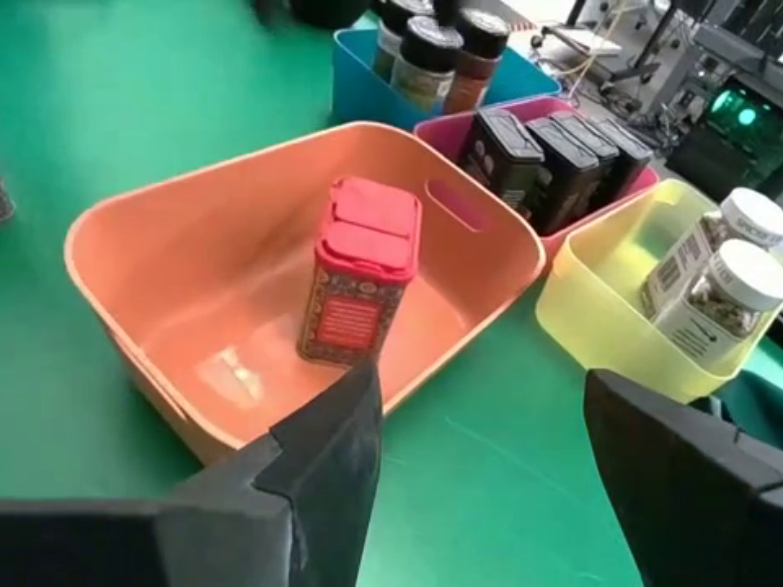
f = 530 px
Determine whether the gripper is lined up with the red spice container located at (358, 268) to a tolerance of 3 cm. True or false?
false
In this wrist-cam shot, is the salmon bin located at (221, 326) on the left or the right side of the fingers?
I'd say left.
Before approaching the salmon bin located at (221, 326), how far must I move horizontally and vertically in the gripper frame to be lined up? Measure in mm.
Move the gripper 129 mm left and 62 mm down.
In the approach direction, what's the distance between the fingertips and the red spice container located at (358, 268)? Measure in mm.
Approx. 138 mm.
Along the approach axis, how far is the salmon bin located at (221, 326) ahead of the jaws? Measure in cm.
Still 17.0 cm.
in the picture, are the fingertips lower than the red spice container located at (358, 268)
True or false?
True.
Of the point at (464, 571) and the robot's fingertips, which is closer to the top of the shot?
The robot's fingertips are closer to the top edge than the point at (464, 571).
